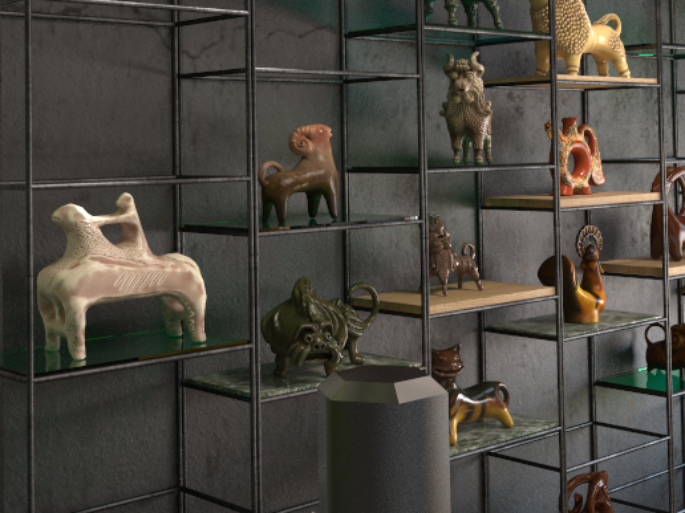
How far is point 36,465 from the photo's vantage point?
94.8 inches

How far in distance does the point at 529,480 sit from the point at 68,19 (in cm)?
191

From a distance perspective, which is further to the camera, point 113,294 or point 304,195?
point 304,195

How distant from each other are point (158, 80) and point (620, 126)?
1730mm

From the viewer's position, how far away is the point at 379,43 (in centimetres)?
297

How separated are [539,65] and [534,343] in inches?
31.8

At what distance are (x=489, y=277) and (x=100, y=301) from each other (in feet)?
4.48

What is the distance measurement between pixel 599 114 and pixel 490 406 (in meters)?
1.09

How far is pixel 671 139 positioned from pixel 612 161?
1.58 feet

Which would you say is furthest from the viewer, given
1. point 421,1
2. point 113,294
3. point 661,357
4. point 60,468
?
point 661,357

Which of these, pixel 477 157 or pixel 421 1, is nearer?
pixel 421 1

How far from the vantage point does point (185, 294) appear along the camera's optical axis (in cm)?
235

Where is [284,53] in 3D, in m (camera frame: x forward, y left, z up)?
(2.76, 0.14, 0.48)

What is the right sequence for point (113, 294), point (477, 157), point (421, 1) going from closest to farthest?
point (113, 294) < point (421, 1) < point (477, 157)

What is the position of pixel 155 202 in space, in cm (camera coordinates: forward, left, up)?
(255, 40, 12)

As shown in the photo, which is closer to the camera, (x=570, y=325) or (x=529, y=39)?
(x=529, y=39)

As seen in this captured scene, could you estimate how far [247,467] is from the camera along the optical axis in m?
2.77

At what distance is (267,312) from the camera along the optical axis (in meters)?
2.78

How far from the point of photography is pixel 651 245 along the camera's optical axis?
363cm

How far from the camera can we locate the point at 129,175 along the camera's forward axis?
8.20 ft

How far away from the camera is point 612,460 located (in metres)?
3.73

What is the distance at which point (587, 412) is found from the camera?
3.63 metres

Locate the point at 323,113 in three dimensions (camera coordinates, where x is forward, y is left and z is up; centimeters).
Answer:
(286, 5, 35)
